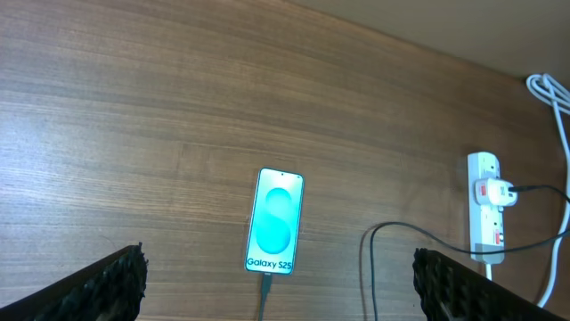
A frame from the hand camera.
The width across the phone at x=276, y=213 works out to 70 mm.
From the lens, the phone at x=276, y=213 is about 423 mm away.
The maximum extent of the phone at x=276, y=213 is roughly 145 mm.
